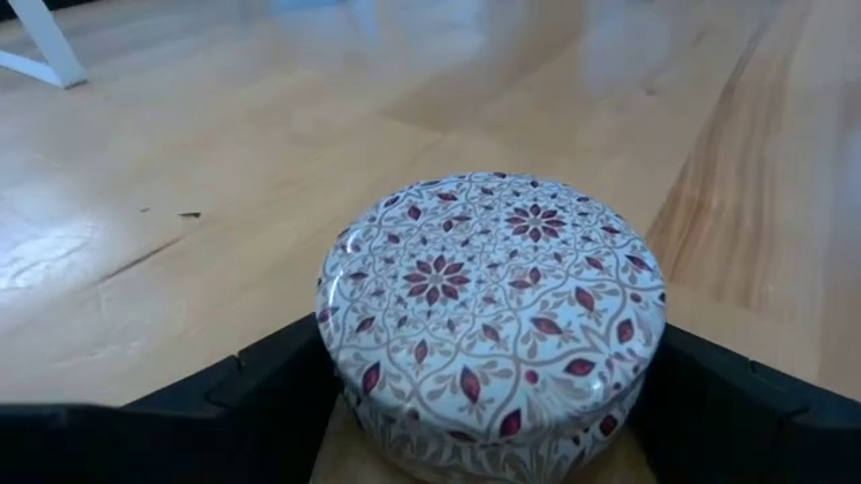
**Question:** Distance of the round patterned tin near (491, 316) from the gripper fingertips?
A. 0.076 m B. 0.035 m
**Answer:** B. 0.035 m

